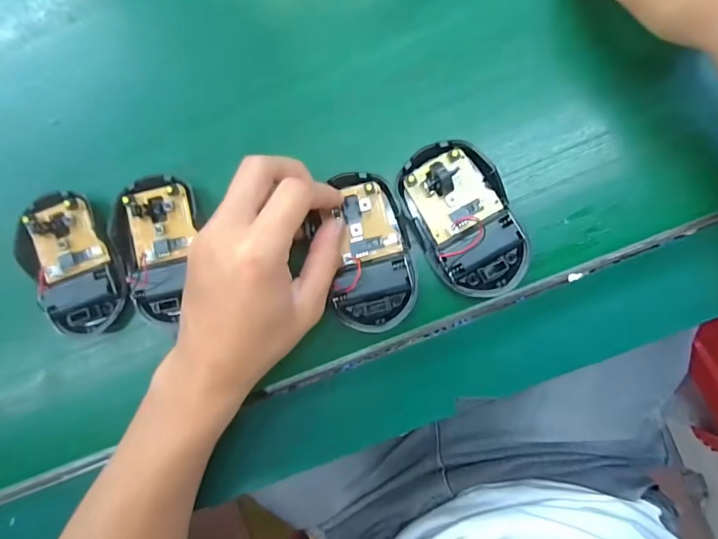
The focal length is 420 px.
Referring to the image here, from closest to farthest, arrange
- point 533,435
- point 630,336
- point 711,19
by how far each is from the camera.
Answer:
point 711,19
point 630,336
point 533,435

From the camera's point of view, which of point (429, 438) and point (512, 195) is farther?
point (429, 438)

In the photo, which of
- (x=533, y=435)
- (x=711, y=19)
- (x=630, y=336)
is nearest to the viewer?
(x=711, y=19)

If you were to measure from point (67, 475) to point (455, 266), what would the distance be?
0.991ft

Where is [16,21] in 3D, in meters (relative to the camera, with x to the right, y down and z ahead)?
(-0.234, -0.169, 0.290)

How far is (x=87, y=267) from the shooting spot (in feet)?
0.916

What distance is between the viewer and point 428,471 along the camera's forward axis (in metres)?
0.430

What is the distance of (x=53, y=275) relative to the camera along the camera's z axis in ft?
0.906

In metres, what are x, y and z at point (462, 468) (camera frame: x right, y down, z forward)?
(0.103, 0.199, 0.423)

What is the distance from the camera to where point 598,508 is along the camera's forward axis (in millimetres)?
372

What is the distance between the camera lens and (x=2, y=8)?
29.1 cm

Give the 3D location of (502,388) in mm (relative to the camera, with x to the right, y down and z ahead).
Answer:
(91, 76, 269)

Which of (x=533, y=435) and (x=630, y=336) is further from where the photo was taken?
(x=533, y=435)

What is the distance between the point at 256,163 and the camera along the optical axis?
0.222 m

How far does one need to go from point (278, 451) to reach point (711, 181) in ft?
1.047

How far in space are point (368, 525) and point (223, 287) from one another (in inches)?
13.49

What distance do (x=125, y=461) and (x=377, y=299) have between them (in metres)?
0.169

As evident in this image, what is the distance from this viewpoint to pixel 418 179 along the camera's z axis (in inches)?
10.33

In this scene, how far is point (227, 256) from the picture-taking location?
0.201 meters

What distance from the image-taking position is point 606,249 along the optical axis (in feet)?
0.865

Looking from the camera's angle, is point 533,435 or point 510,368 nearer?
point 510,368

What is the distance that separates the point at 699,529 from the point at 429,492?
0.952m

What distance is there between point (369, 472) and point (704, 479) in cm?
100.9
